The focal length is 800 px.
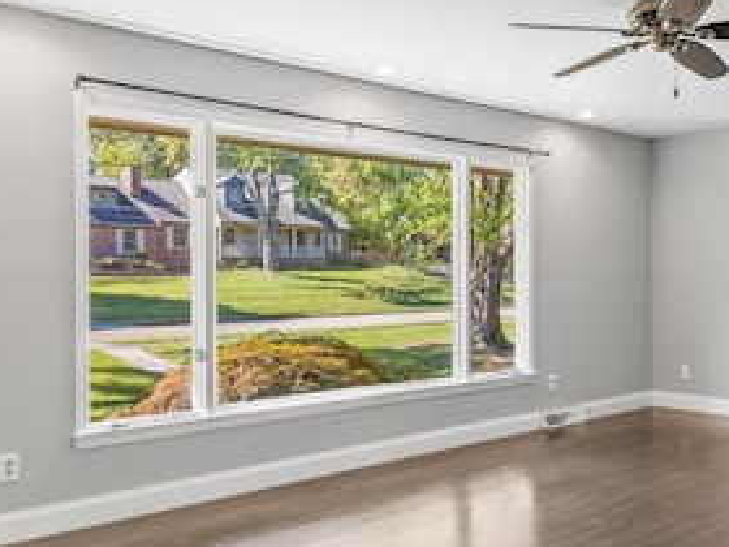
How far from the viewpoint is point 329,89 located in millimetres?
5323

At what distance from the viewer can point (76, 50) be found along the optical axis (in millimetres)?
4482

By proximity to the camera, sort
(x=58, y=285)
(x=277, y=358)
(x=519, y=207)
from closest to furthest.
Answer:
1. (x=58, y=285)
2. (x=277, y=358)
3. (x=519, y=207)

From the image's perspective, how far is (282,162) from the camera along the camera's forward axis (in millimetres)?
5271

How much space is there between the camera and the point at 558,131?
21.6 feet

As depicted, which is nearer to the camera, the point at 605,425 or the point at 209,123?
the point at 209,123

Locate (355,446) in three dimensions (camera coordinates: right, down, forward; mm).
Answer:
(-28, 1134, 5377)

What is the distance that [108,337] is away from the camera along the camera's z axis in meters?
4.64

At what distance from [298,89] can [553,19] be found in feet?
5.93

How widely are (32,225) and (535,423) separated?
12.6ft

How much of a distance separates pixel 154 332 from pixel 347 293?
4.27ft

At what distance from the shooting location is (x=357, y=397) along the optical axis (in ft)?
17.8

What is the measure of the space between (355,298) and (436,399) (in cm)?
96

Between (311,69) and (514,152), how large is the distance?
6.09ft

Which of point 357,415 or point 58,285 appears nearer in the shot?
point 58,285

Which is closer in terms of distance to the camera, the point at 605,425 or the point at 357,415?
the point at 357,415

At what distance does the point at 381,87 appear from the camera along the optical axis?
5556mm

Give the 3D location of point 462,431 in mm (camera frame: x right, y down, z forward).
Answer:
(740, 1163, 5902)

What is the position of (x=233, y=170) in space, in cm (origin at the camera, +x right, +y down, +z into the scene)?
(-74, -62, 505)

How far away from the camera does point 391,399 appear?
5.55 m

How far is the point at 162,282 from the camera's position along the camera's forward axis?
480 cm

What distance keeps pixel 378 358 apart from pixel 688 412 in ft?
10.00

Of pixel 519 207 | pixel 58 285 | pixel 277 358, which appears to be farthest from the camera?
pixel 519 207
